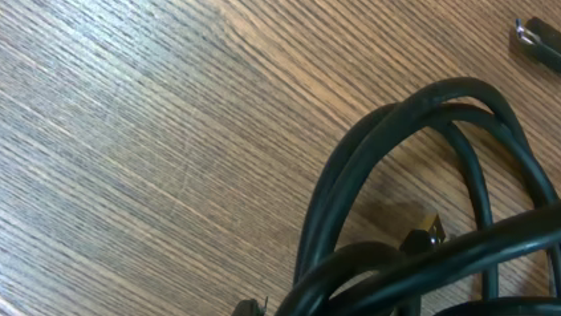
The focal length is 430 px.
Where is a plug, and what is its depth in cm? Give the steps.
Position in the image: (548, 47)
Edges: (539, 61), (559, 32)
Size in the image = √((559 - 539)² + (61 - 32)²) = 35 px
Actual size ≈ 1.4 cm
Depth = focal length · actual size / size in the image = 430 · 1.4 / 35 = 17.2 cm
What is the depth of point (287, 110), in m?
0.16
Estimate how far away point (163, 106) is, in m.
0.15
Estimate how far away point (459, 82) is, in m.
0.15
